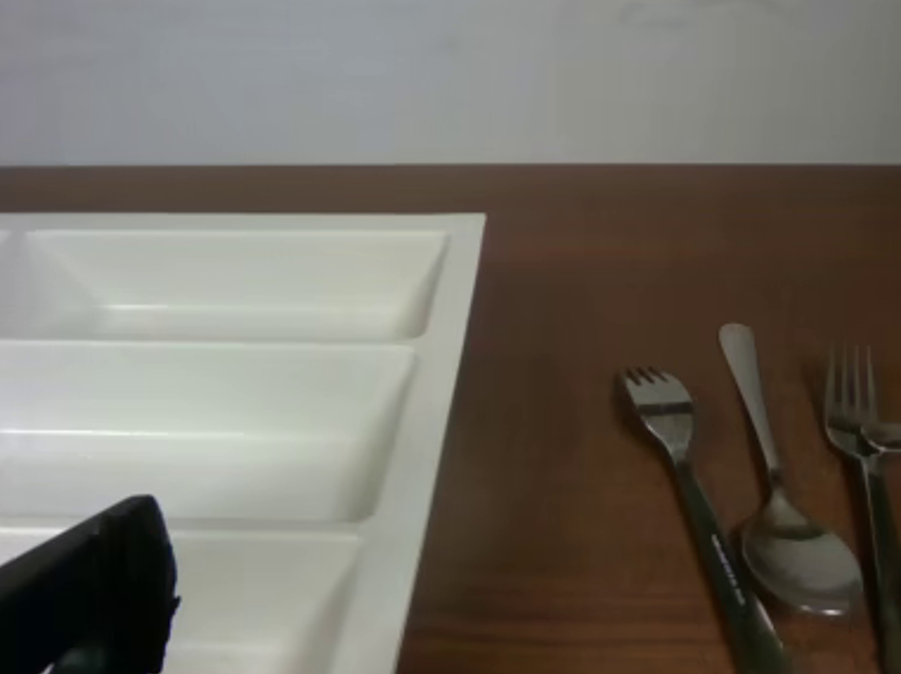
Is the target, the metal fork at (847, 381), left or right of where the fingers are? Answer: right
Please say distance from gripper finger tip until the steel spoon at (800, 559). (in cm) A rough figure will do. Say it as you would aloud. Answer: twenty-two centimetres
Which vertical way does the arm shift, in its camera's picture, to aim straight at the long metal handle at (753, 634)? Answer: down
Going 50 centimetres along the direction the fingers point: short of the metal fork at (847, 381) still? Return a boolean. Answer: false
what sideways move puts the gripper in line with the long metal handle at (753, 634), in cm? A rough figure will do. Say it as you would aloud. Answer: right seven centimetres
